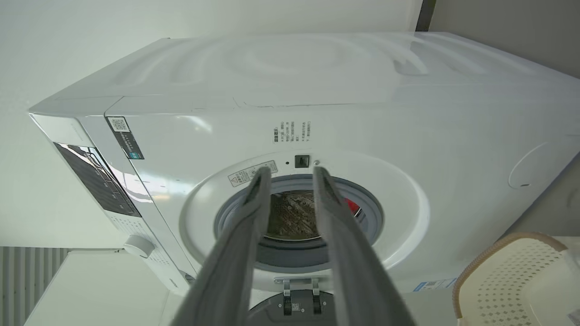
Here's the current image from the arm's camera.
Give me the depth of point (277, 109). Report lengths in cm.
26.7 centimetres
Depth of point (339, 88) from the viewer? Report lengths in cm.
30.4 centimetres
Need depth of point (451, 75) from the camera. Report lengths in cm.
34.6 centimetres
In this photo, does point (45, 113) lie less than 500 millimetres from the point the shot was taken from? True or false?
True
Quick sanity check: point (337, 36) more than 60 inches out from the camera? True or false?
False
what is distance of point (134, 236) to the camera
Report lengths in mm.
439 millimetres
